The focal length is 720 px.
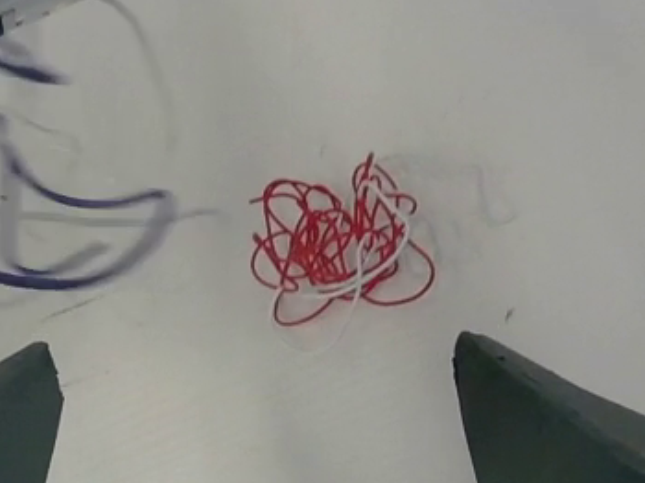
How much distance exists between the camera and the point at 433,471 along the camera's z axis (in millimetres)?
321

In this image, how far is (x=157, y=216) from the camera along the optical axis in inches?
15.47

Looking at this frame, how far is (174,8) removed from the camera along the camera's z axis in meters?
0.45

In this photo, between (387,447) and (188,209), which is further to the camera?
(188,209)

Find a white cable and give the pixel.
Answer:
(308, 306)

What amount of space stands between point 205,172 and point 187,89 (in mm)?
58

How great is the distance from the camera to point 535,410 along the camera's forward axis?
110 mm

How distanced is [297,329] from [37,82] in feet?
0.78

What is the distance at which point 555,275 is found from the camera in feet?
1.13

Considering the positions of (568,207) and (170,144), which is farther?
(170,144)

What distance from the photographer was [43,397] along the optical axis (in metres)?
0.13

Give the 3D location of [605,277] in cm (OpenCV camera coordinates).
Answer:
(12.9, 1.7, 34.1)

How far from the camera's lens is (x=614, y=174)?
35.9 cm

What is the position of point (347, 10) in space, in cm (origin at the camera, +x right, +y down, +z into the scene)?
(1.3, -13.4, 42.4)

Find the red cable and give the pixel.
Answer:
(336,240)

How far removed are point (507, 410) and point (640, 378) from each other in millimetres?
229

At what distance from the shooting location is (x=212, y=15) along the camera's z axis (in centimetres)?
44.0

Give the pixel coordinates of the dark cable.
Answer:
(85, 201)

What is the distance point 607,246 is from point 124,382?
9.63 inches

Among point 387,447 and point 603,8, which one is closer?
point 387,447
